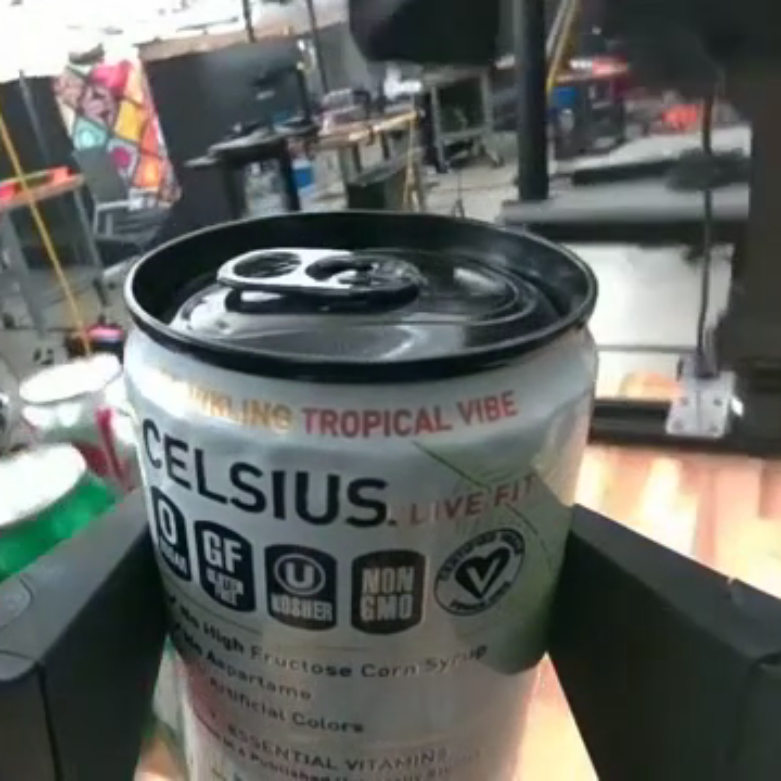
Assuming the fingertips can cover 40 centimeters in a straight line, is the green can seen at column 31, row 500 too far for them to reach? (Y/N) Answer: N
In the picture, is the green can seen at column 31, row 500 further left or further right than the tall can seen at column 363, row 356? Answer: left
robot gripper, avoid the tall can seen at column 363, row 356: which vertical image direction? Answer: down
